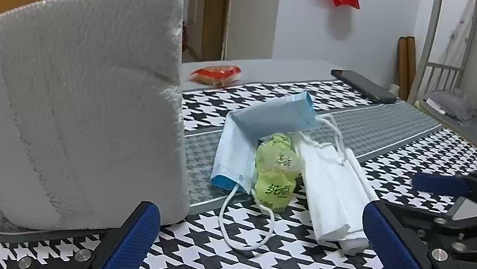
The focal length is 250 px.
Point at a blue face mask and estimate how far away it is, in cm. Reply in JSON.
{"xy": [290, 113], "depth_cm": 23.3}
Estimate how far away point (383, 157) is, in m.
0.282
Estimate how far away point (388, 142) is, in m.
0.317
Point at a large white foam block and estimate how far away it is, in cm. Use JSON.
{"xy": [65, 90], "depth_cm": 9.3}
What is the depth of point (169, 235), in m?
0.161
